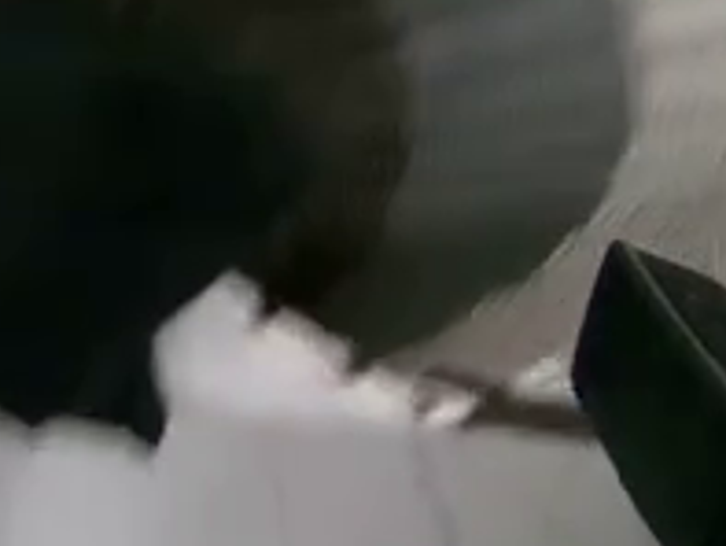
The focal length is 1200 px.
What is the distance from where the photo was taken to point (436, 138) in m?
0.80

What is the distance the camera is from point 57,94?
0.928ft

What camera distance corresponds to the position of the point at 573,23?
2.434 ft

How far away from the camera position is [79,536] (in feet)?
2.66

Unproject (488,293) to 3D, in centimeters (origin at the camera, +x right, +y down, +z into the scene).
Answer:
(5.8, 1.0, 62.1)

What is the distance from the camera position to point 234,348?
15.74 inches

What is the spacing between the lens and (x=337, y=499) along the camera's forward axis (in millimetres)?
955

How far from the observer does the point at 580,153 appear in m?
0.72

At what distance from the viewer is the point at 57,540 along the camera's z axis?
2.628 feet

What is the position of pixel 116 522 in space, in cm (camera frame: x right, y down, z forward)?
(-17.4, 17.8, 83.1)

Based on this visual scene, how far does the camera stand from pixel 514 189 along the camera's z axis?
2.377 feet

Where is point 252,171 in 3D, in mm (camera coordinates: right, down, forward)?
(-31, -28, 332)
